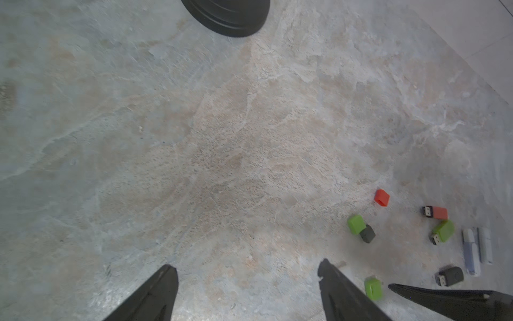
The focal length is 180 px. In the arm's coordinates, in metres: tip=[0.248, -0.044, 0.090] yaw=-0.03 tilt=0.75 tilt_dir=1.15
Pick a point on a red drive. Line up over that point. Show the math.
Red drive: at (435, 212)
Going straight down, the gripper lands at: (220, 243)
Gap right in the picture ≈ 0.325 m
Gap up in the picture ≈ 0.025 m
Picture right, in the arm's axes = (cos(yaw), sin(yaw)) = (cos(-0.03), sin(-0.03)) = (1.000, -0.030)
Picture up, in the arm's axes = (-sin(yaw), cos(yaw)) = (0.030, 1.000)
Move = gap right × picture right + gap up × picture up = 0.325 × (1.000, -0.030) + 0.025 × (0.030, 1.000) = (0.326, 0.015) m
New position = tip + move = (0.248, -0.044) + (0.326, 0.015) = (0.574, -0.029) m
Distance to move = √(0.326² + 0.015²) = 0.326 m
Lined up before the move (within 0.02 m)? 0.326 ≥ 0.02, so no
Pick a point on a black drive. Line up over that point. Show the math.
Black drive: at (449, 276)
Going straight down, the gripper lands at: (220, 243)
Gap right in the picture ≈ 0.333 m
Gap up in the picture ≈ -0.059 m
Picture right, in the arm's axes = (cos(yaw), sin(yaw)) = (cos(-0.03), sin(-0.03)) = (1.000, -0.030)
Picture up, in the arm's axes = (-sin(yaw), cos(yaw)) = (0.030, 1.000)
Move = gap right × picture right + gap up × picture up = 0.333 × (1.000, -0.030) + (-0.059) × (0.030, 1.000) = (0.331, -0.069) m
New position = tip + move = (0.248, -0.044) + (0.331, -0.069) = (0.579, -0.113) m
Distance to move = √(0.331² + (-0.069)²) = 0.338 m
Lined up before the move (within 0.02 m)? 0.338 ≥ 0.02, so no
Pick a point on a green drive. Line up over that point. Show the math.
Green drive: at (442, 232)
Going straight down, the gripper lands at: (220, 243)
Gap right in the picture ≈ 0.330 m
Gap up in the picture ≈ -0.002 m
Picture right, in the arm's axes = (cos(yaw), sin(yaw)) = (cos(-0.03), sin(-0.03)) = (1.000, -0.030)
Picture up, in the arm's axes = (-sin(yaw), cos(yaw)) = (0.030, 1.000)
Move = gap right × picture right + gap up × picture up = 0.330 × (1.000, -0.030) + (-0.002) × (0.030, 1.000) = (0.330, -0.012) m
New position = tip + move = (0.248, -0.044) + (0.330, -0.012) = (0.578, -0.056) m
Distance to move = √(0.330² + (-0.012)²) = 0.330 m
Lined up before the move (within 0.02 m)? 0.330 ≥ 0.02, so no
